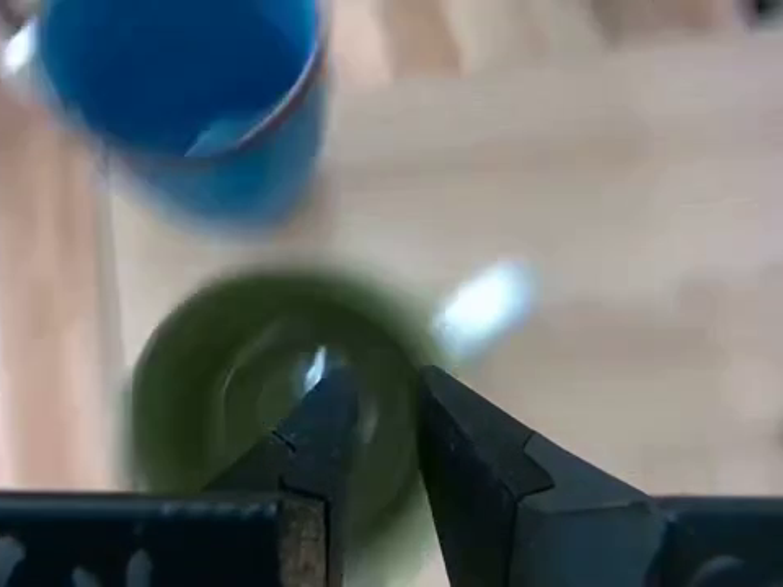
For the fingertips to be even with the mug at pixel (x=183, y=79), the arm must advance 8.9cm.
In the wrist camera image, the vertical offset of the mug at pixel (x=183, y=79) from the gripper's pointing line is 6.4cm up.
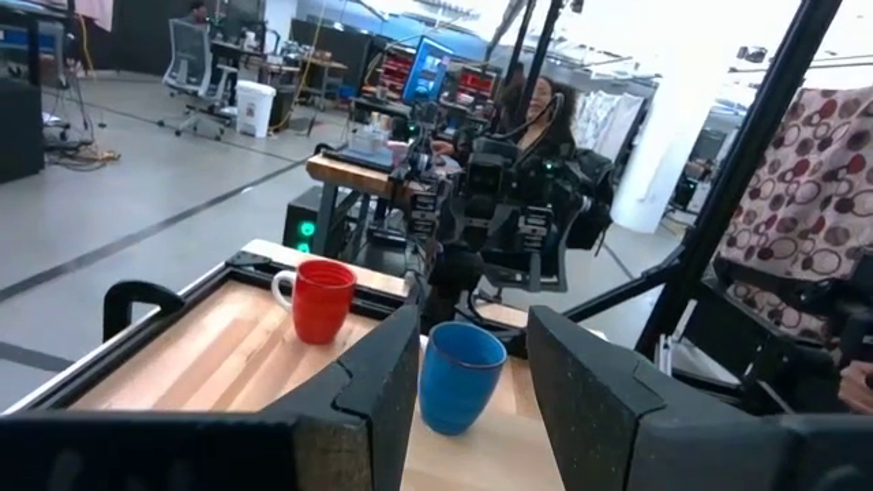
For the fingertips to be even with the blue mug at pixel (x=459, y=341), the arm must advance 35.2cm.
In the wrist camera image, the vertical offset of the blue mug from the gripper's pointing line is 22.2cm down.
